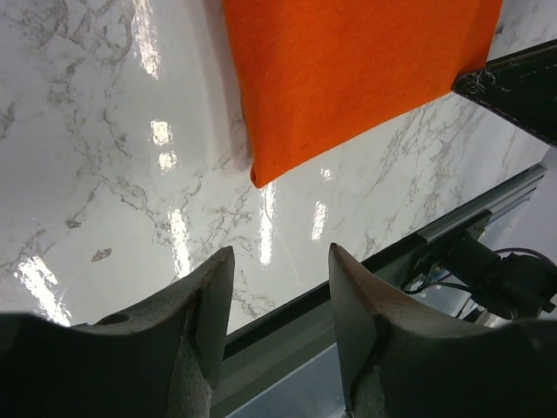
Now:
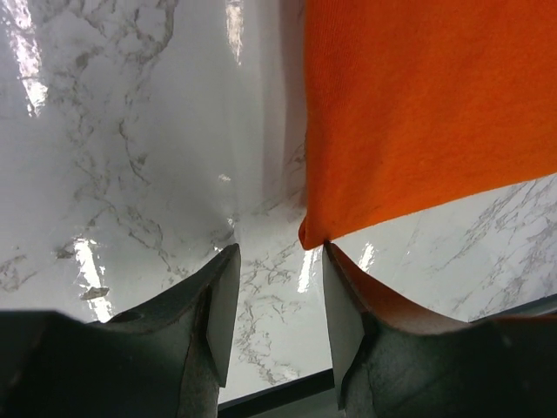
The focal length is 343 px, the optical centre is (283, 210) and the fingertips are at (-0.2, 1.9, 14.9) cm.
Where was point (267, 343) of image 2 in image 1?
[243, 280]
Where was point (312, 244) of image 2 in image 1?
[262, 183]
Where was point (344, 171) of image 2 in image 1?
[273, 122]
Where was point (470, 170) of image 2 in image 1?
[367, 107]
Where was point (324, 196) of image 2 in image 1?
[264, 143]
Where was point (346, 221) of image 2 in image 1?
[284, 160]
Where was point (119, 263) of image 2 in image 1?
[117, 225]
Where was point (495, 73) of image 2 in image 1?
[367, 33]
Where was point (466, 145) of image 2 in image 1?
[360, 89]
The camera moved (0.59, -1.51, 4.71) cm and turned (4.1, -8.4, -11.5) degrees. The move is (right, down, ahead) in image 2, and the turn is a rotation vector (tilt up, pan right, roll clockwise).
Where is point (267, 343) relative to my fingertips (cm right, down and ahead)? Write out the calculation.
Same point in image 1: (243, 280)
Lens distortion: small
With the camera's turn undone = (243, 280) rotated by (-4.1, 8.4, 11.5) degrees = (277, 301)
Parallax in y = 301 - 343 = -42 px
Pixels from centre = 301 - 210 = 91 px
Depth = (focal length * move down - pixels from centre * move ahead) / parallax = (343 * (-1.51) - 91 * 4.71) / (-42) = (-517.93 - 428.61) / (-42) = -946.54 / (-42) = 22.5 cm
Right of the camera = (x - centre x) * depth / focal length = (267 - 283) * 22.5 / 343 = -1.0 cm
Down from the camera = (y - centre y) * depth / focal length = (343 - 210) * 22.5 / 343 = 8.7 cm
Offset = (right, down, depth) - fingertips = (-1.0, 8.7, 22.5) - (-0.2, 1.9, 14.9) = (-0.8, 6.8, 7.6) cm
Is that point where the fingertips would close? no
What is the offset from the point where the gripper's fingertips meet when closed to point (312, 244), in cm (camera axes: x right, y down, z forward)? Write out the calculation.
Same point in image 1: (262, 183)
Lens distortion: small
With the camera's turn undone = (262, 183) rotated by (-4.1, 8.4, 11.5) degrees = (315, 209)
Parallax in y = 209 - 244 = -35 px
Pixels from centre = 209 - 210 = -1 px
Depth = (focal length * move down - pixels from centre * move ahead) / parallax = (343 * (-1.51) - (-1) * 4.71) / (-35) = (-517.93 - (-4.71)) / (-35) = -513.22 / (-35) = 14.7 cm
Right of the camera = (x - centre x) * depth / focal length = (312 - 283) * 14.7 / 343 = 1.2 cm
Down from the camera = (y - centre y) * depth / focal length = (244 - 210) * 14.7 / 343 = 1.5 cm
Offset = (right, down, depth) - fingertips = (1.2, 1.5, 14.7) - (-0.2, 1.9, 14.9) = (1.4, -0.4, -0.2) cm
Is that point where the fingertips would close? yes
